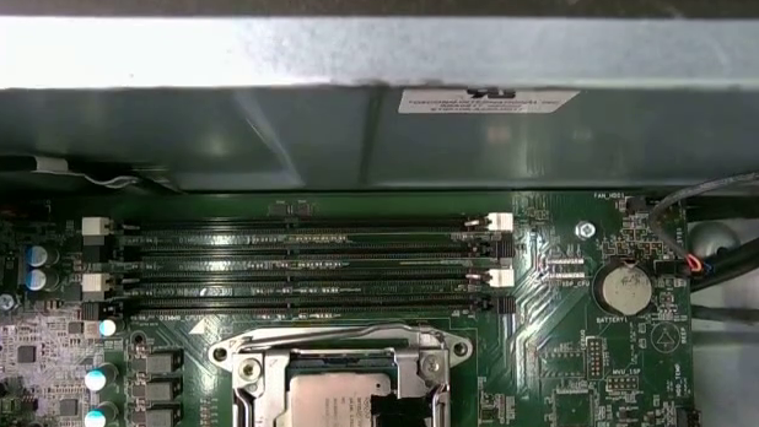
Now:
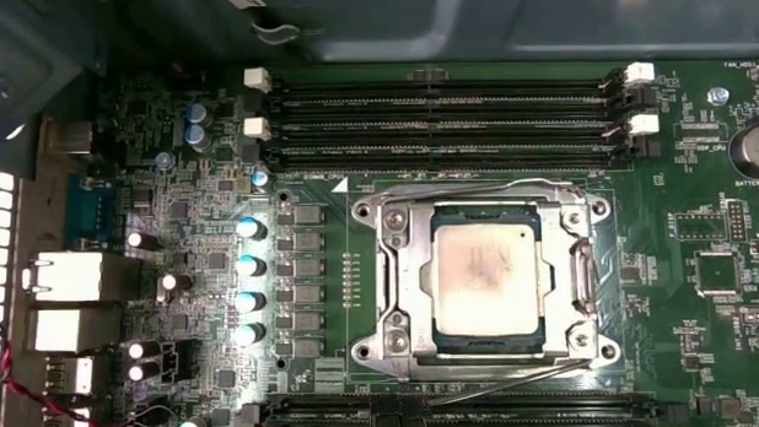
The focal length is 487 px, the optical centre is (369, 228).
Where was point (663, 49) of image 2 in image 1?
[536, 181]
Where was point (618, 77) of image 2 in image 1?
[481, 221]
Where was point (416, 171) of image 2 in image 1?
[276, 312]
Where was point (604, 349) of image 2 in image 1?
out of view
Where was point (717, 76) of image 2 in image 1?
[586, 208]
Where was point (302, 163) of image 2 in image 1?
[156, 306]
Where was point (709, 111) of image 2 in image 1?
[576, 245]
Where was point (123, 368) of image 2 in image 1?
out of view
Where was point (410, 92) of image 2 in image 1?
[268, 231]
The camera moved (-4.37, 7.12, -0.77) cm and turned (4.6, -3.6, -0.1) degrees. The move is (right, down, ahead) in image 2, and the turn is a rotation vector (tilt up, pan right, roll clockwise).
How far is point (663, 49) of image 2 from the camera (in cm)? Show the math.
In image 1: (536, 181)
Lens distortion: small
Corrected for the turn = (536, 181) rotated by (-4.6, 3.6, 0.1) degrees = (570, 220)
Disparity in y = 220 - 49 = 171 px
Pixels from centre = 220 - 228 = -8 px
Depth = (focal length * move down - pixels from centre * move ahead) / disparity = (487 * 7.12 - (-8) * (-0.77)) / 171 = (3467.44 - 6.16) / 171 = 3461.28 / 171 = 20.2 cm
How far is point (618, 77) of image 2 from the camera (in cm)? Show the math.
In image 1: (481, 221)
Lens distortion: small
Corrected for the turn = (481, 221) rotated by (-4.6, 3.6, 0.1) degrees = (514, 261)
Disparity in y = 261 - 77 = 184 px
Pixels from centre = 261 - 228 = 33 px
Depth = (focal length * move down - pixels from centre * move ahead) / disparity = (487 * 7.12 - 33 * (-0.77)) / 184 = (3467.44 - (-25.41)) / 184 = 3492.85 / 184 = 19.0 cm
